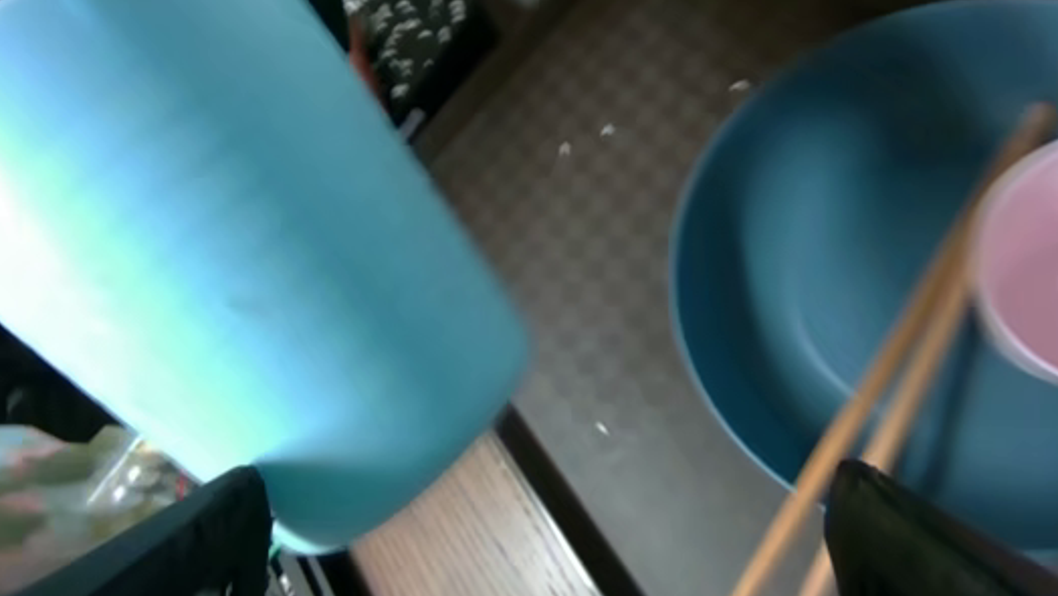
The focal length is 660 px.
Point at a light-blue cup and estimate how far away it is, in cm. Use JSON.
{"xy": [164, 192], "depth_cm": 8.3}
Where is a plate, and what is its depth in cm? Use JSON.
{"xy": [842, 164], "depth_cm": 29.5}
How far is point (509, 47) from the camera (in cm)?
40.7
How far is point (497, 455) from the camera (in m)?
0.357
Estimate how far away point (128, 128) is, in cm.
8.0
